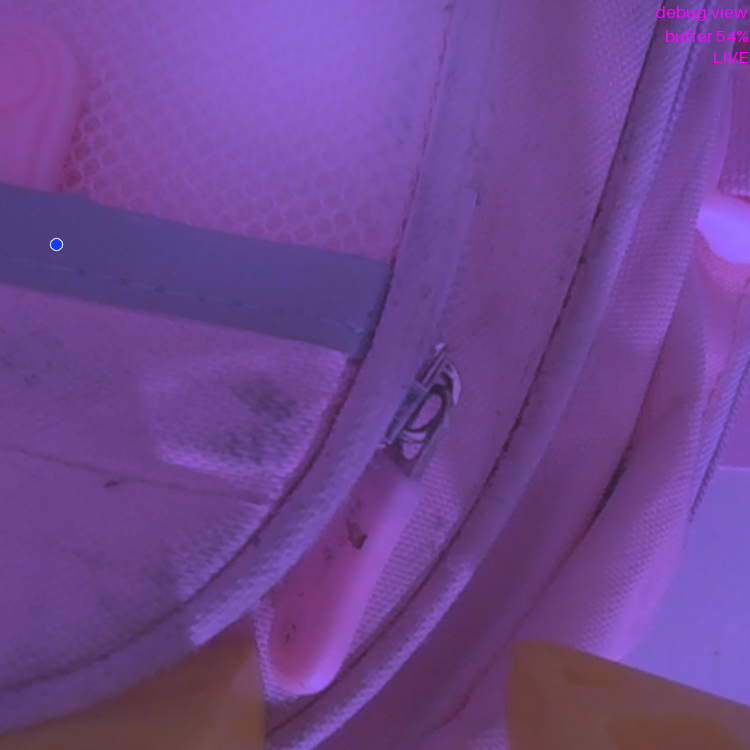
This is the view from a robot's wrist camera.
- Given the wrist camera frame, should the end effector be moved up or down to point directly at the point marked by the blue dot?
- Up.
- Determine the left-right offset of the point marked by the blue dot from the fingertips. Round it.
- 3 cm to the left.
